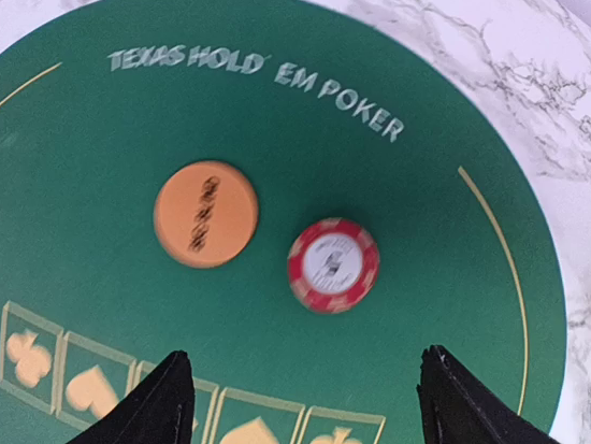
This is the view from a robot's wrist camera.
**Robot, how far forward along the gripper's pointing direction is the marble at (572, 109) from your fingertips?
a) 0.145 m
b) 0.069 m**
a)

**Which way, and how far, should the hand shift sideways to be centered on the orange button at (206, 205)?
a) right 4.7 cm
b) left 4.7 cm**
b)

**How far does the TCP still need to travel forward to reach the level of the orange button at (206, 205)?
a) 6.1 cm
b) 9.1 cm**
b)

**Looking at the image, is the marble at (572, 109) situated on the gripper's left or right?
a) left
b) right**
b)

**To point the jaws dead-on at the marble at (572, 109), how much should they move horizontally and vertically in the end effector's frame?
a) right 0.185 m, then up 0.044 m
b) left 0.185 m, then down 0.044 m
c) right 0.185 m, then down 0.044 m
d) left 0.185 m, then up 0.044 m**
a)

